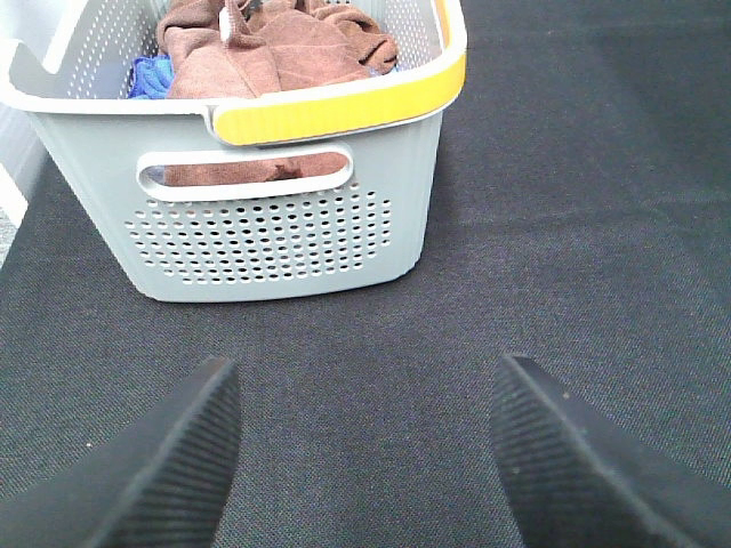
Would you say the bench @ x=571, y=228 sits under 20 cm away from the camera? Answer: No
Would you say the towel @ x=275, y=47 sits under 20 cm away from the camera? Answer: No
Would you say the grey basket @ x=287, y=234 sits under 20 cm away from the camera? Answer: No
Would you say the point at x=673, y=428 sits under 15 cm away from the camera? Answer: No
